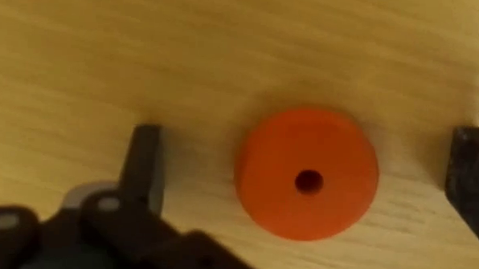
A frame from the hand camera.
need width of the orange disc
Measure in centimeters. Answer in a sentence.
I'd estimate 3.7 centimeters.

